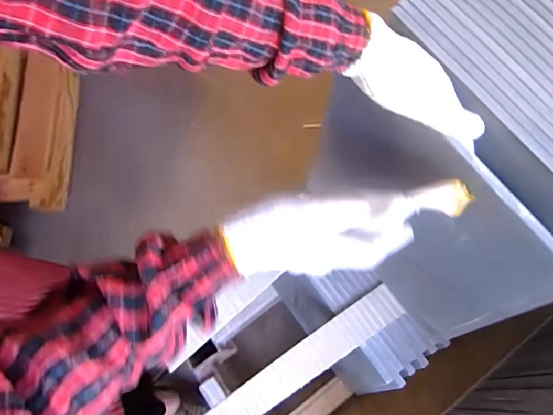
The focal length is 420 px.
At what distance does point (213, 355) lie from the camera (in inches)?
36.07

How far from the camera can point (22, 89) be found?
47.28 inches

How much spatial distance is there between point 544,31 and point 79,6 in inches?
14.98

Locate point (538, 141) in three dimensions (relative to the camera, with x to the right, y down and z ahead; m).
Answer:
(0.225, -0.057, 0.333)

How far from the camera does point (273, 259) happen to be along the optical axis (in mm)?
357

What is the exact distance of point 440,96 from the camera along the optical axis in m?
0.344

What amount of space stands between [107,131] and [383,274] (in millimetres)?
1067

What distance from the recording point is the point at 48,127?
1.259 meters

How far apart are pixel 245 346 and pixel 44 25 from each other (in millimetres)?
942

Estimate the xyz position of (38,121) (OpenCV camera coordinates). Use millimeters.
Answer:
(-623, -229, 1228)

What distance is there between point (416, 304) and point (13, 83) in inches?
44.59

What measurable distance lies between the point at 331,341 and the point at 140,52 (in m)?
0.467

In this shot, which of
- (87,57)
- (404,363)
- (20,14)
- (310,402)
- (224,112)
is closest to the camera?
(20,14)

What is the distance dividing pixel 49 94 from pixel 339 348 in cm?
112.6

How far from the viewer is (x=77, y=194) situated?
4.375ft

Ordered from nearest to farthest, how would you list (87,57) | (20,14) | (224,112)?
(20,14), (87,57), (224,112)

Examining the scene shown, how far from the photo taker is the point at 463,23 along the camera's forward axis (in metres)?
0.379

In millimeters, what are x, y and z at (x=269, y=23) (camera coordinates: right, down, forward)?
(-3, -120, 280)

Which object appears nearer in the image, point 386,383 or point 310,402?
point 386,383

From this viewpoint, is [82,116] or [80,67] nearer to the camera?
[80,67]

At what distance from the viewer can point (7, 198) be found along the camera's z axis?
3.928 feet

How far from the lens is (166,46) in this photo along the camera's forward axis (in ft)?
0.870

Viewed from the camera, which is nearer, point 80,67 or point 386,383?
point 80,67
